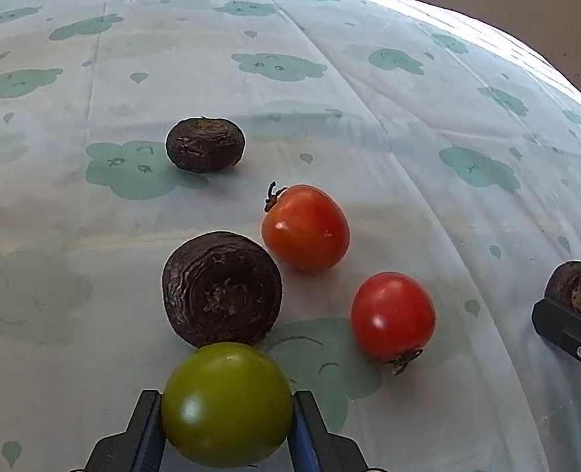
depth reading for the surface at x=529, y=419: 0.146 metres
the green tomato located at x=226, y=405 / the surface at x=452, y=320 distance: 0.116 metres
closer to viewer the dark fruit located at x=222, y=288 vs the green tomato located at x=226, y=405: the green tomato
the surface at x=497, y=35 range from camera: 0.553 metres
distance to the surface at x=12, y=305 minus distance to the surface at x=117, y=465: 0.059 metres
the surface at x=452, y=320 minus the surface at x=123, y=420 depth: 0.055 metres
